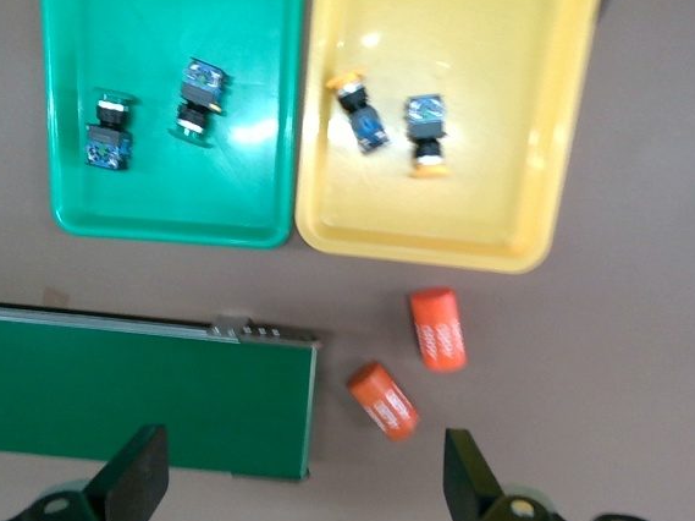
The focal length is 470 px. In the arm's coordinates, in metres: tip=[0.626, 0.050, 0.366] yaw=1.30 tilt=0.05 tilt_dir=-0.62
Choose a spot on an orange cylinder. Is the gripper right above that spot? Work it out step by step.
Orange cylinder: pixel (371, 384)
Spot straight below the gripper: (334, 266)
Error right in the picture ~ 0.040 m
Error up in the picture ~ -0.128 m
Picture right, in the arm's axes = (cos(yaw), sin(yaw)) = (cos(1.30), sin(1.30)) = (0.267, 0.964)
Picture up, in the arm's axes = (-sin(yaw), cos(yaw)) = (-0.964, 0.267)
Move = error right * picture right + error up * picture up = 0.040 * (0.267, 0.964) + (-0.128) * (-0.964, 0.267) = (0.134, 0.004) m
Target = tip + move = (0.626, 0.050) + (0.134, 0.004) = (0.760, 0.054) m
Length of the move = sqrt(0.134**2 + 0.004**2) = 0.134 m
Lined up (within 0.02 m)? 0.134 >= 0.02, so no
